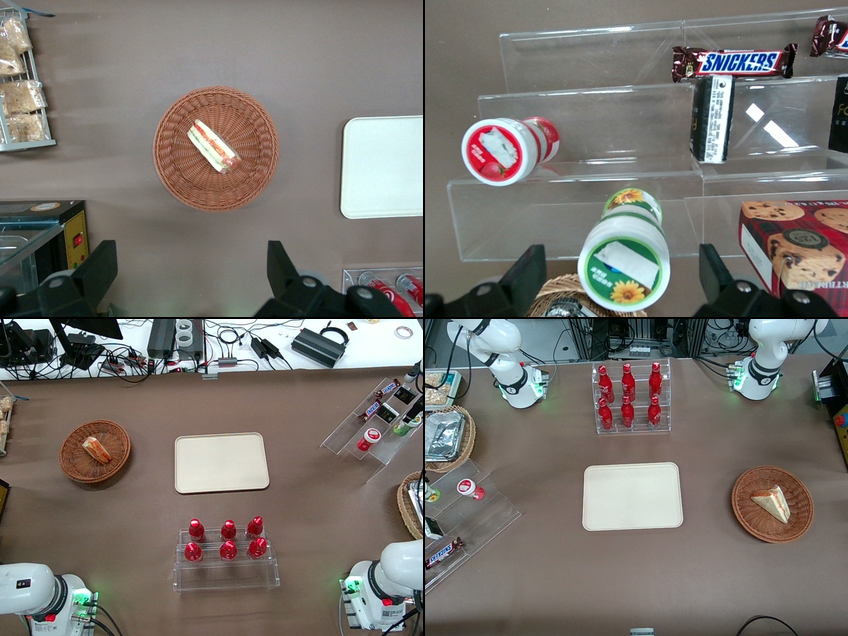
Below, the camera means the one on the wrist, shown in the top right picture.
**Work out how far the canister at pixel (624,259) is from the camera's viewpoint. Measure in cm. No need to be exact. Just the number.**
15

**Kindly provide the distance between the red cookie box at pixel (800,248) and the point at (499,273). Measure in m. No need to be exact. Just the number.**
0.44

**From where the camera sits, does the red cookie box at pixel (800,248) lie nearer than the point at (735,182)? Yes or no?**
yes

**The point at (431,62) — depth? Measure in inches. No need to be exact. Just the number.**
14

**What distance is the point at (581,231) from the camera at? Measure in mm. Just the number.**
240

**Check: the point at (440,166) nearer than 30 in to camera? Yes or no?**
yes

